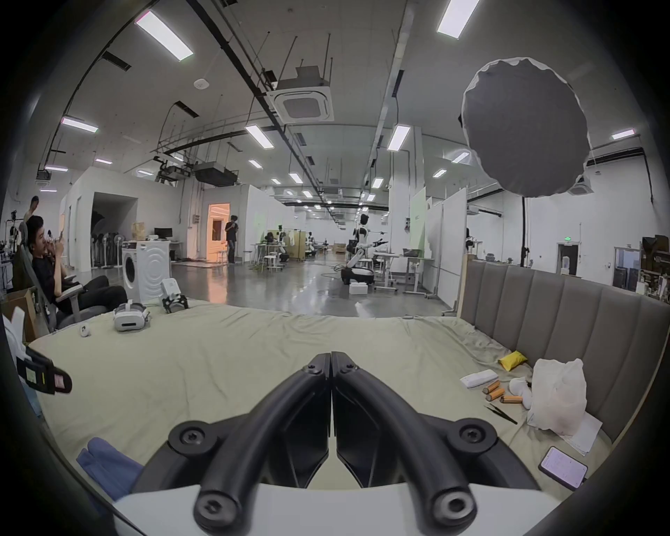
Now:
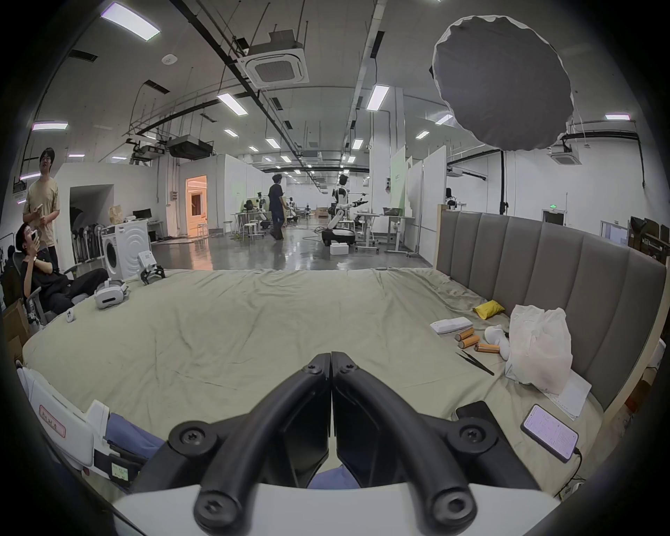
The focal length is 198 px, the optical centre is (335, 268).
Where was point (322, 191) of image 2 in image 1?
[340, 227]
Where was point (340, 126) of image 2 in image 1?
[361, 164]
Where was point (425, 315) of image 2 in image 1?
[454, 369]
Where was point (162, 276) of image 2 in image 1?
[185, 306]
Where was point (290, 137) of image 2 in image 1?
[312, 173]
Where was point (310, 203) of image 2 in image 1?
[328, 238]
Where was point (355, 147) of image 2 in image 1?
[375, 185]
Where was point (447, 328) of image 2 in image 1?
[475, 382]
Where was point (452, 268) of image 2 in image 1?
[477, 318]
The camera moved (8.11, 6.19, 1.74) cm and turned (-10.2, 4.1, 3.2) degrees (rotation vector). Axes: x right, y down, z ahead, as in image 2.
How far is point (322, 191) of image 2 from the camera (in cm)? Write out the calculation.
In image 1: (340, 227)
Lens distortion: small
With the camera's turn undone = (340, 227) rotated by (10.2, -4.1, -3.2) degrees = (322, 189)
Parallax in y = 189 - 191 = -2 px, too small to triangulate
Estimated depth: about 672.2 cm
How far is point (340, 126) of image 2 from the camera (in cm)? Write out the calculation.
In image 1: (361, 164)
Lens distortion: too large to triangulate
Estimated depth: about 619.5 cm
